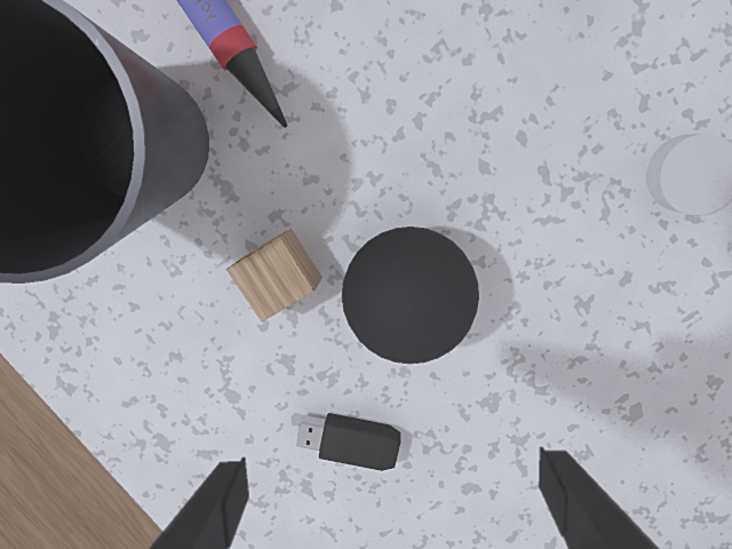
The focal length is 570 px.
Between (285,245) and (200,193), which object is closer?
(285,245)

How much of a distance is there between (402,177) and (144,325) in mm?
141

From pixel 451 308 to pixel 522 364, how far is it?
0.258 ft

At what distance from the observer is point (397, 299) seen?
0.209 metres

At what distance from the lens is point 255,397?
0.281 metres

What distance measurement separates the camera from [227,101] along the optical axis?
0.251 meters

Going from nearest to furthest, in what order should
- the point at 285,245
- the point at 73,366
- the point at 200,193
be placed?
1. the point at 285,245
2. the point at 200,193
3. the point at 73,366

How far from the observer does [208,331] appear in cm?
27.4

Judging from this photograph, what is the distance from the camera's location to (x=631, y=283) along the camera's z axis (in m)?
0.259

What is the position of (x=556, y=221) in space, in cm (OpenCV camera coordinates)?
(8.6, -2.4, 25.5)

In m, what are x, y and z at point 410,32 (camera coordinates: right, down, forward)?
(0.019, -0.103, 0.241)

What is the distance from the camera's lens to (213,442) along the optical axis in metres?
0.287

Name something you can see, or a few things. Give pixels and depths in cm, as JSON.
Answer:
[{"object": "cup", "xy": [31, 137], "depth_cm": 22.7}, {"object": "plug", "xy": [350, 440], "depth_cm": 26.9}, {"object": "cap", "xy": [694, 173], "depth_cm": 23.4}, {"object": "cube", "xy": [276, 275], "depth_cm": 23.9}, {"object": "ball", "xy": [410, 295], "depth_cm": 20.8}]

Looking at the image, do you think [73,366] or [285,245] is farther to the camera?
[73,366]

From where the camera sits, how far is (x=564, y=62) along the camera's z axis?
9.45 inches

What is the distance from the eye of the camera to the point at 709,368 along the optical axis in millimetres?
266

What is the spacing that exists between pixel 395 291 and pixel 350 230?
0.060 meters

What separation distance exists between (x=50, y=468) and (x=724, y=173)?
1183 mm
